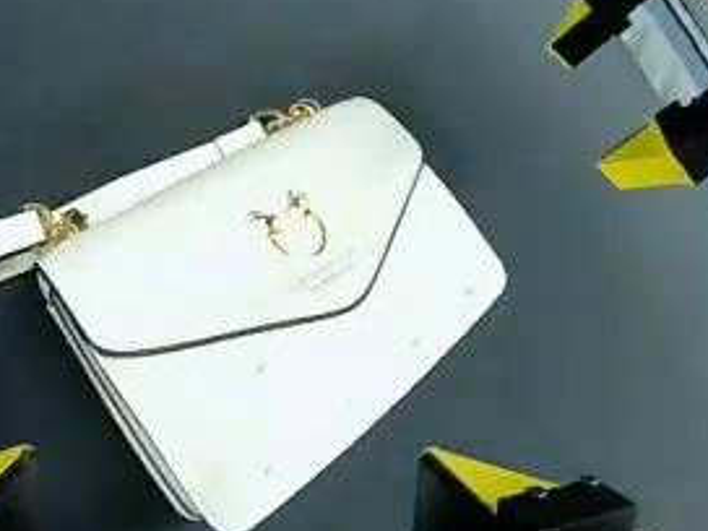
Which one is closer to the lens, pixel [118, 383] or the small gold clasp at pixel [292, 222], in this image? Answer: pixel [118, 383]
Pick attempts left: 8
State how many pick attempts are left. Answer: There are 8 pick attempts left.
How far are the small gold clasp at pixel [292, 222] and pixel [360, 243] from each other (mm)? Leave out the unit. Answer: 34
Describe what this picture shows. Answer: A white handbag with gold-coloured hardware lies on a dark grey surface, with black and yellow gripper parts around the edges of the view.
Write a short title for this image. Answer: Handbag on a Grey Surface
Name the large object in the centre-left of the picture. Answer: A white handbag
